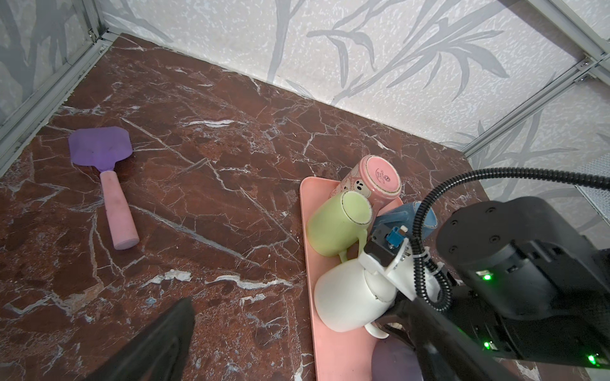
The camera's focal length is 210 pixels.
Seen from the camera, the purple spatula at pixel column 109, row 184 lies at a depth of 28.3 centimetres.
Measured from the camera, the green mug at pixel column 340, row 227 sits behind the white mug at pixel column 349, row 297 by 4.7 centimetres.
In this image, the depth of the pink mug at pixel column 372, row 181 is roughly 34.9 centimetres.
